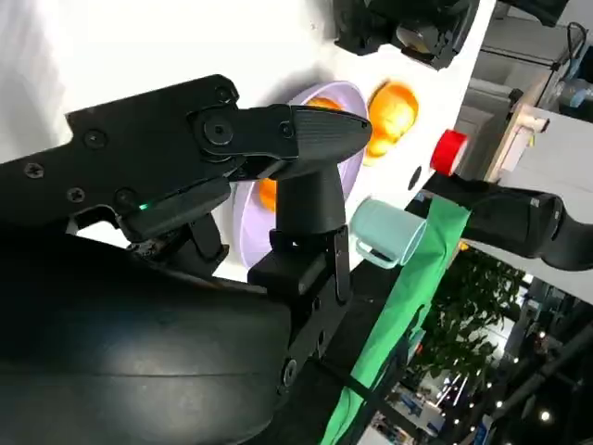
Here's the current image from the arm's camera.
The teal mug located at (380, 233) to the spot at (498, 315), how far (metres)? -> about 4.4 m
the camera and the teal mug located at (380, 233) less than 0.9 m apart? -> yes
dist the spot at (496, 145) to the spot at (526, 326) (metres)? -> about 3.3 m
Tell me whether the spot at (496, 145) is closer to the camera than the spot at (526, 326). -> yes
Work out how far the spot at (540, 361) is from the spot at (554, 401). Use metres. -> about 0.5 m
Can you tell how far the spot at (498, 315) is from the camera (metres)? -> about 4.2 m
